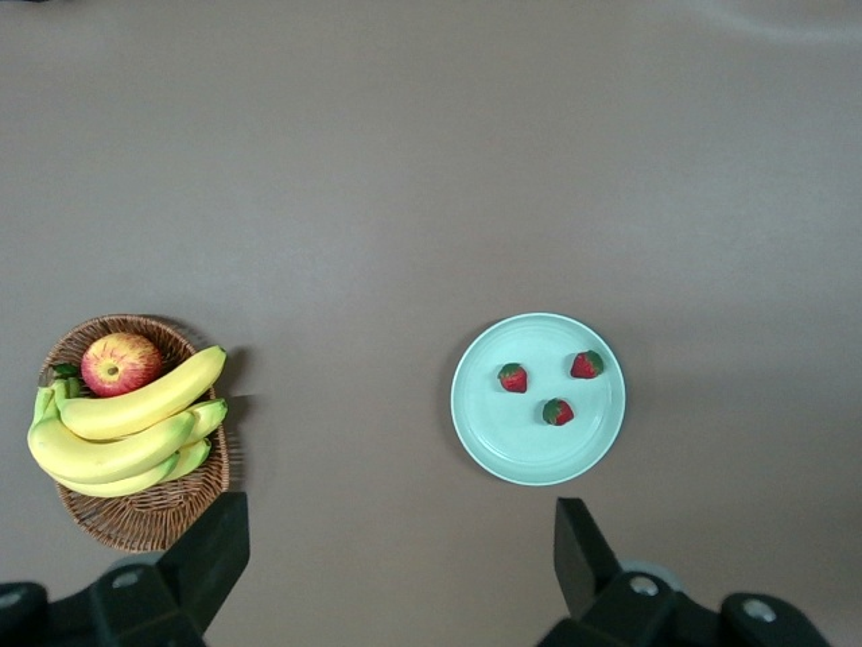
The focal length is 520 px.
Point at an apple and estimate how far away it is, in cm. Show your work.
Position in the image: (121, 363)
Opposite edges: (106, 336), (133, 390)
Size in the image = sqrt((133 - 106)^2 + (390 - 336)^2) = 60 px
Physical size ≈ 6.5 cm
Distance from the camera = focal length * physical size / size in the image = 520 * 6.5 / 60 = 56.3 cm
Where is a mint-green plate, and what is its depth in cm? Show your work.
Position in the image: (501, 427)
Opposite edges: (451, 398), (624, 398)
Size in the image = 624 - 451 = 173 px
Physical size ≈ 19.8 cm
Distance from the camera = focal length * physical size / size in the image = 520 * 19.8 / 173 = 59.5 cm
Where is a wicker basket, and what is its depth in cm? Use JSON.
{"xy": [144, 522], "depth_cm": 61.9}
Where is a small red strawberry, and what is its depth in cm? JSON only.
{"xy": [513, 376], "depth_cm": 58.5}
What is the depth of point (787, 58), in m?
0.591
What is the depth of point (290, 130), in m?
0.599
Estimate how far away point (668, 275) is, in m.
0.608
